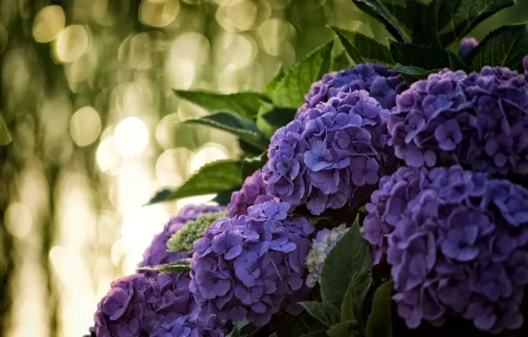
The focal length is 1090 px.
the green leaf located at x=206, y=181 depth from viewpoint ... 1.35 m
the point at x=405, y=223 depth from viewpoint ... 0.92 m
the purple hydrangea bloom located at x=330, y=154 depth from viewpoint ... 1.01 m
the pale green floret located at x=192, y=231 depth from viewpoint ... 1.19 m
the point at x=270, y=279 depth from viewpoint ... 1.00 m
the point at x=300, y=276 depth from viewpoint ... 1.02 m
